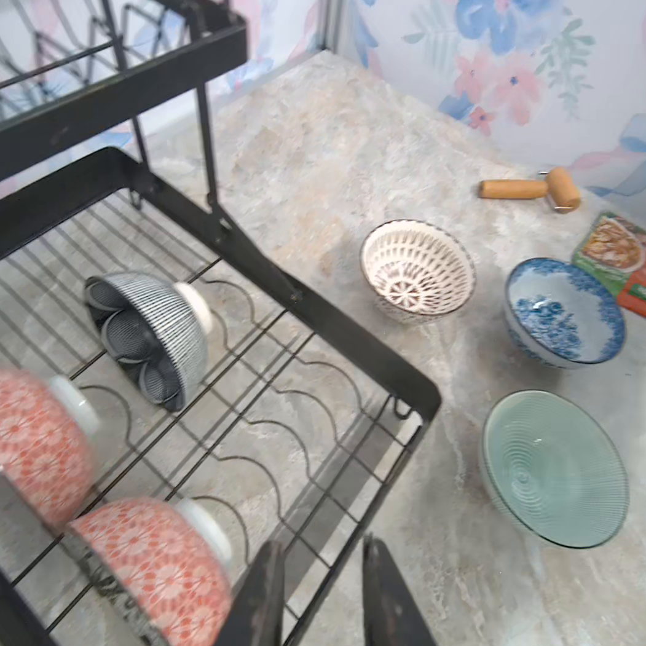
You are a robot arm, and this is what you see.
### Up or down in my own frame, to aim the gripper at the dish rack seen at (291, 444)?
Down

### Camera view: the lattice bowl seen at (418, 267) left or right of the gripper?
Right

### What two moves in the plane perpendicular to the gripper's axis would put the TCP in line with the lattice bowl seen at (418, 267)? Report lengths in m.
Right by 0.101 metres / down by 0.067 metres

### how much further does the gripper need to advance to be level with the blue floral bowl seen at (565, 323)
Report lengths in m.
0.332 metres

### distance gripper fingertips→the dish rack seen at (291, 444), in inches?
10.3 inches

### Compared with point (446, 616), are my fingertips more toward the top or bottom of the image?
Top

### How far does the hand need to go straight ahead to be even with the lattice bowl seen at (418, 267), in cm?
36.6 centimetres

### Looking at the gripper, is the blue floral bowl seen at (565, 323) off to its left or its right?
Right

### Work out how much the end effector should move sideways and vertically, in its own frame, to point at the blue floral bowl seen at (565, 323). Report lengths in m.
Right by 0.258 metres / down by 0.114 metres

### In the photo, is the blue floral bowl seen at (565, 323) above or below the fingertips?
Above

